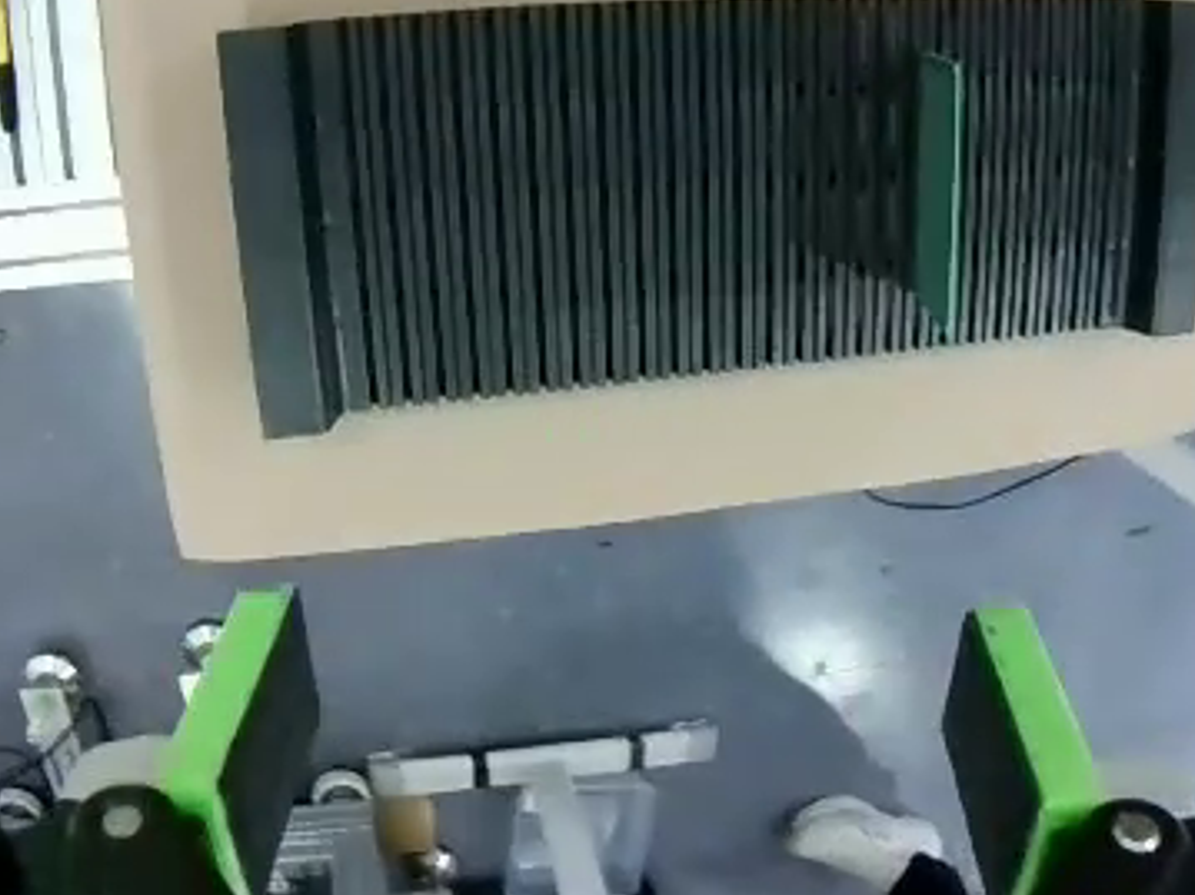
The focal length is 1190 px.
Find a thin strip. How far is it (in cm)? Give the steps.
Pixel: (937, 187)
Endpoints: (935, 320), (942, 54)
Size in the image = √((942 − 935)² + (320 − 54)²) = 266 px
Real size ≈ 12.3 cm
Distance from the camera = focal length × real size ÷ size in the image = 1190 × 12.3 ÷ 266 = 55.0 cm
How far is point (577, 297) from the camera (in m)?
0.55
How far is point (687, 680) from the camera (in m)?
1.75
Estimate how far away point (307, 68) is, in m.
0.49
